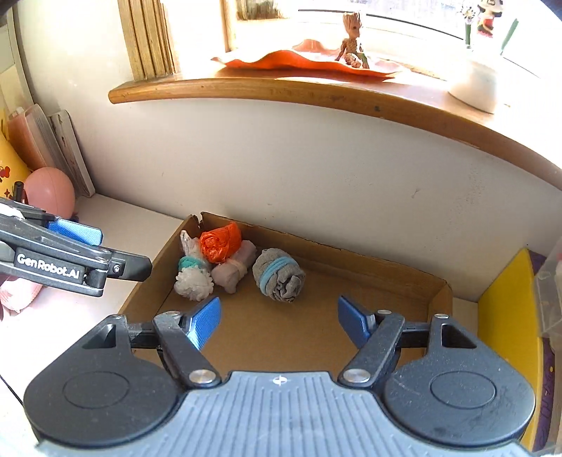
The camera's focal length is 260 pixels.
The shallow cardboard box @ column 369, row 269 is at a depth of 385 mm.
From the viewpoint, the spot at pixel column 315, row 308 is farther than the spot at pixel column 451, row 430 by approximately 337 mm.
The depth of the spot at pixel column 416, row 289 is 374 mm.
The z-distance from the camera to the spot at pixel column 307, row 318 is 364 mm.
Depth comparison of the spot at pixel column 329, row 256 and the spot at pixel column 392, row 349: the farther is the spot at pixel column 329, row 256.
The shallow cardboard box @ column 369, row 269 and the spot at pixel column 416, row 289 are 88 mm apart.
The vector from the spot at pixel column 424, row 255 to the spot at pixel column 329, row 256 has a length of 149 mm.
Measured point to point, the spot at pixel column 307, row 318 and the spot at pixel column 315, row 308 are 20 mm apart.
